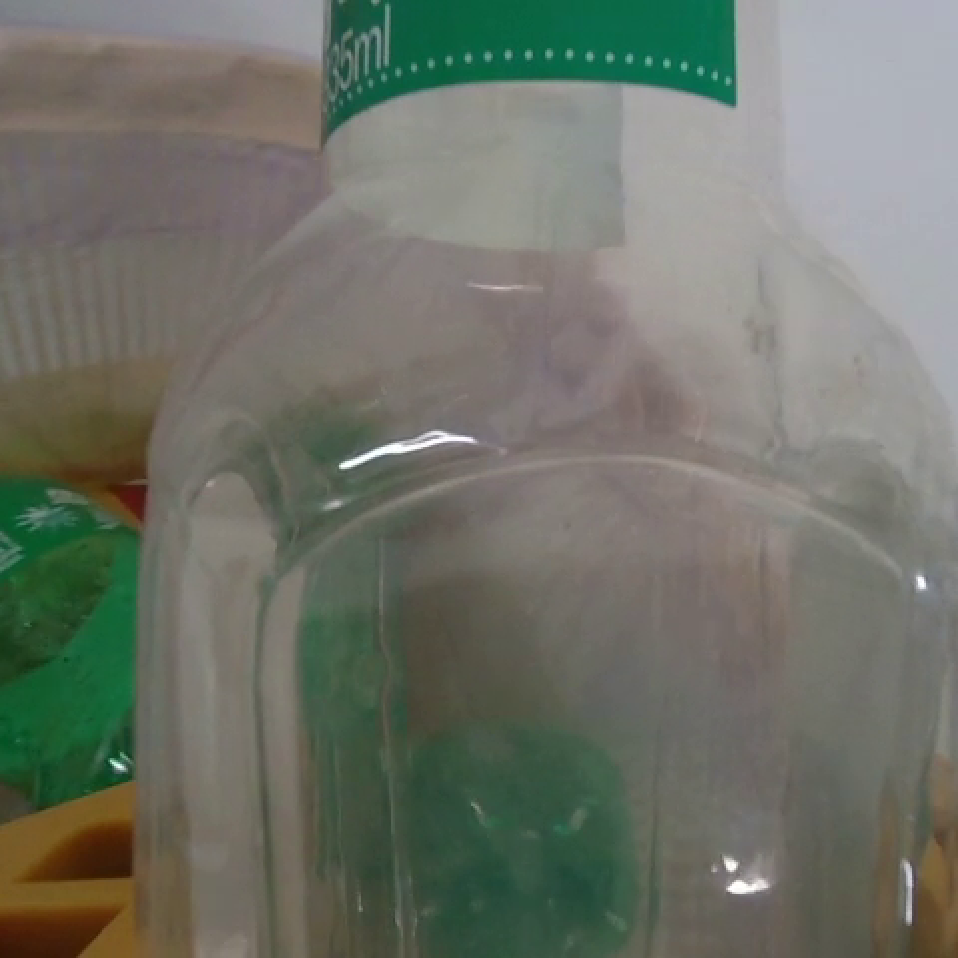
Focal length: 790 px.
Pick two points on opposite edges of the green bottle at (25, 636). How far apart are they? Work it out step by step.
Actual span ≈ 7.6 cm
Edges: (25, 478), (25, 795)
Apparent span = 795 − 478 = 317 px
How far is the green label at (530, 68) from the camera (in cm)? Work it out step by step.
Actual span ≈ 3.6 cm
Edges: (326, 68), (735, 68)
Apparent span = 735 − 326 = 409 px
Depth = focal length × actual span / apparent span = 790 × 3.6 / 409 = 7.0 cm
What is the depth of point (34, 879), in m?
0.062
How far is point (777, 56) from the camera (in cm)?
38.4
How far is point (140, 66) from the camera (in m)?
0.168
